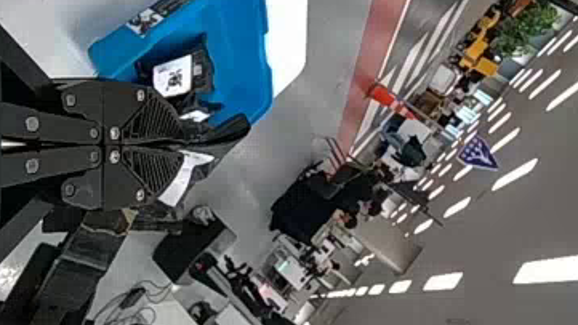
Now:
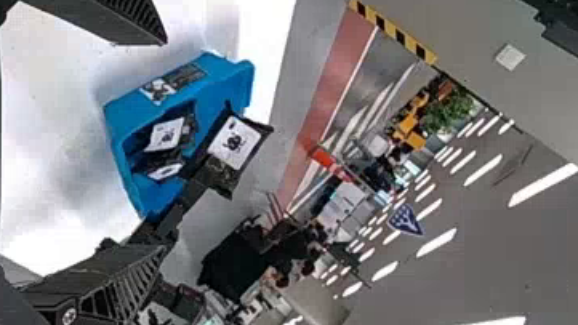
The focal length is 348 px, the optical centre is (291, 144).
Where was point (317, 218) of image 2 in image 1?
[382, 159]
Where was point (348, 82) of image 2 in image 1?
[403, 8]
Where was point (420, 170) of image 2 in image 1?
[492, 99]
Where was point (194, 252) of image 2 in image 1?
[262, 200]
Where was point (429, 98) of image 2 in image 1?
[501, 16]
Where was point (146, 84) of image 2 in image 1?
[133, 17]
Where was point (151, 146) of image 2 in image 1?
[158, 92]
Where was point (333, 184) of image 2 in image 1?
[396, 123]
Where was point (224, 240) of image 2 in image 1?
[290, 188]
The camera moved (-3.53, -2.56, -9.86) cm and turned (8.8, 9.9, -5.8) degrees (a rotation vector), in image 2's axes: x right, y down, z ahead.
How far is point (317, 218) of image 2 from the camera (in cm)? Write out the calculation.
Same point in image 1: (382, 159)
Lens distortion: small
With the camera's turn undone = (382, 159) rotated by (-8.8, -9.9, 5.8) degrees = (316, 218)
Parallax in x = 316 - 317 = -1 px, too small to triangulate
Estimated depth ~ 872.9 cm
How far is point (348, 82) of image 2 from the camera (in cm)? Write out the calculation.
Same point in image 1: (403, 8)
Lens distortion: small
With the camera's turn undone = (403, 8) rotated by (-8.8, -9.9, 5.8) degrees = (346, 79)
Parallax in y = 79 - 82 = -3 px, too small to triangulate
Estimated depth ~ 428.9 cm
